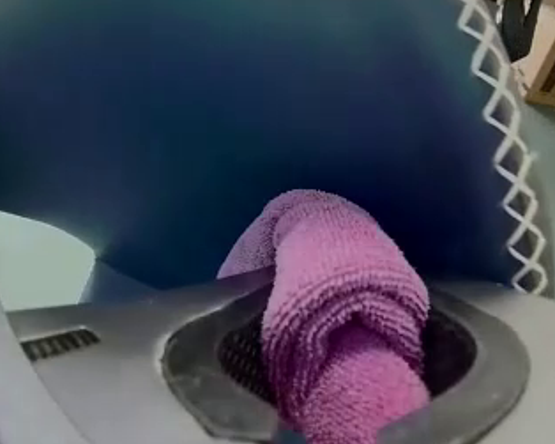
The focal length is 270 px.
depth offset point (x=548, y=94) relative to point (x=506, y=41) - 29.2 centimeters.
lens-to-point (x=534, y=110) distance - 87.1 centimeters.
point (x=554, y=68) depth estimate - 67.8 centimeters.
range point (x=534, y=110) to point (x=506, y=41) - 68.2 centimeters.
